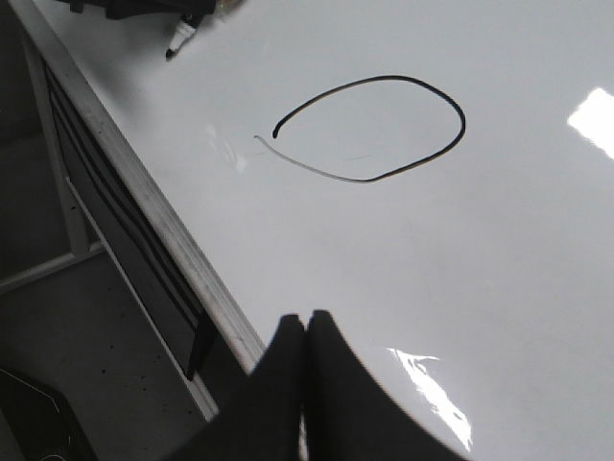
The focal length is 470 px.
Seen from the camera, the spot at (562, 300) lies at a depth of 10.4 inches.
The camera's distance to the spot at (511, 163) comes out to 11.2 inches.
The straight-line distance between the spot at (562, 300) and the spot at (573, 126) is 4.0 inches.
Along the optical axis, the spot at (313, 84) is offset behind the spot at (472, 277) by 2.1 inches.
